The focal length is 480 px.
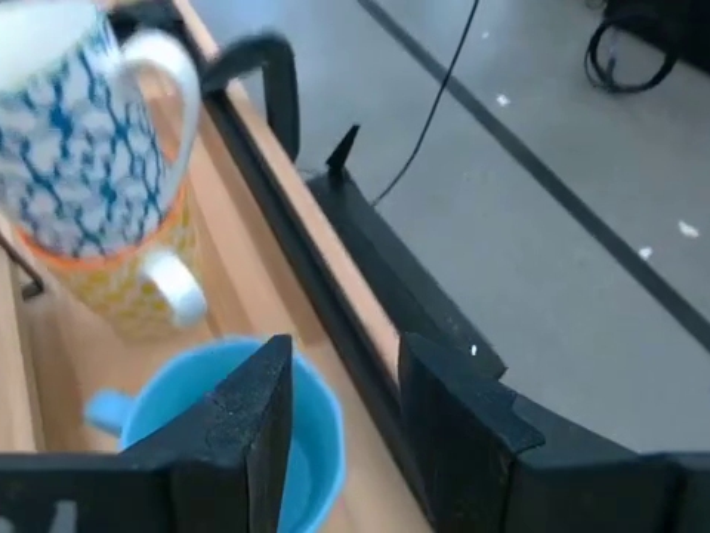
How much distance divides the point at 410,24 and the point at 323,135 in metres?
0.83

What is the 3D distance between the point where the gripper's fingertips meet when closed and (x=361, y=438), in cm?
18.8

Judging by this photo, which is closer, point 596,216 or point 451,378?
point 451,378

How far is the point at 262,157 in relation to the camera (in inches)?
15.32

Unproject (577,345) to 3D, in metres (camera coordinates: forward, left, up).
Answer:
(1.290, -0.563, -0.202)

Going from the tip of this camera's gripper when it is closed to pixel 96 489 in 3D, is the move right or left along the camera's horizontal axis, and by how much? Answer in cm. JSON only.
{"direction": "left", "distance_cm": 1.8}

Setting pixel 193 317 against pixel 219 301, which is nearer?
pixel 193 317

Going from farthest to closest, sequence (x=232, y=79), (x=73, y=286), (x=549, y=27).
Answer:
1. (x=549, y=27)
2. (x=232, y=79)
3. (x=73, y=286)

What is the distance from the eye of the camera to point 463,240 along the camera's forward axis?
146.2cm

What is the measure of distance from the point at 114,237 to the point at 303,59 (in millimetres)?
1952

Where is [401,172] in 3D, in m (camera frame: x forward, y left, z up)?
(1.619, -0.149, 0.310)

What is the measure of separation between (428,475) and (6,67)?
0.660ft

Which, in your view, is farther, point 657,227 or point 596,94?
point 596,94

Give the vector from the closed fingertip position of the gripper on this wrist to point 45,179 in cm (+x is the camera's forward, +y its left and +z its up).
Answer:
(6.4, 11.9, 5.2)

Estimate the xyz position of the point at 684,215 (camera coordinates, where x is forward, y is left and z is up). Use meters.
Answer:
(1.580, -1.002, 0.156)

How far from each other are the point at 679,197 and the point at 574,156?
333mm

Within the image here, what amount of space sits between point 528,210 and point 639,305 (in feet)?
1.31

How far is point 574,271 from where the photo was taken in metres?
1.43

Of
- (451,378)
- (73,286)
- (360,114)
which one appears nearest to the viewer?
(451,378)

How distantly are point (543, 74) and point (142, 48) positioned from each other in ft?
6.85

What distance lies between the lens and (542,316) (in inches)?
52.43

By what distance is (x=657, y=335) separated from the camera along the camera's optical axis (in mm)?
1326

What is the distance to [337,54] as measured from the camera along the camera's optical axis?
2005 millimetres

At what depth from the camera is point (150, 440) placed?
0.195 ft

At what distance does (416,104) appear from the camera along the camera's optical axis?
1.83 metres

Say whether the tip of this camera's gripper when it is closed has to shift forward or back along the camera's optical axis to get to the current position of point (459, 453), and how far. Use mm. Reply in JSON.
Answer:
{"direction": "back", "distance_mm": 32}

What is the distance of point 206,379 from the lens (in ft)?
0.69
